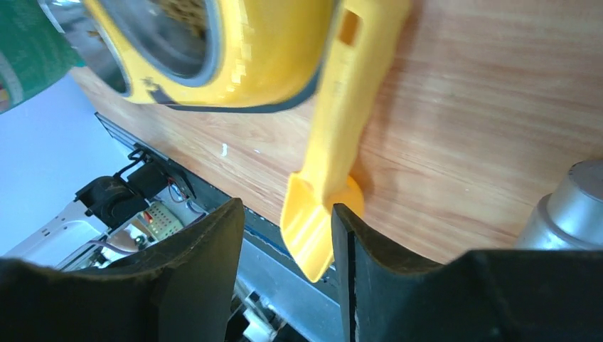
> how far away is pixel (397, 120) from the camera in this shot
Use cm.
16.5 cm
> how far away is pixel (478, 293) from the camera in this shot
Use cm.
3.3 cm
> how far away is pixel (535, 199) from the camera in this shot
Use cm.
14.2 cm
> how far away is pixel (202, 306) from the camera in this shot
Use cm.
8.6 cm
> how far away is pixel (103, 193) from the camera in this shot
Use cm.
52.9 cm
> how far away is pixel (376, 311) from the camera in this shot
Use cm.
6.3 cm
